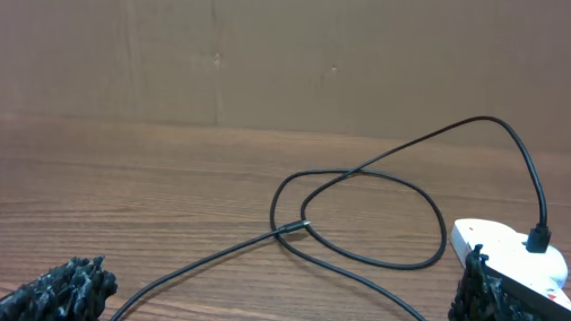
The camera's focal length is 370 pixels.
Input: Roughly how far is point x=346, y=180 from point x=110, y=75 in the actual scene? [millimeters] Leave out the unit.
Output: 443
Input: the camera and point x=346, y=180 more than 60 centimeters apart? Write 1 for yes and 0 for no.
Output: 0
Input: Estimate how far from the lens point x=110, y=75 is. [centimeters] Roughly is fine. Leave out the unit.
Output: 63
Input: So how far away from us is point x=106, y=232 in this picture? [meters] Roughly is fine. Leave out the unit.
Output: 0.39
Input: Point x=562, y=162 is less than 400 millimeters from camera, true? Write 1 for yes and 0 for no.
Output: 0
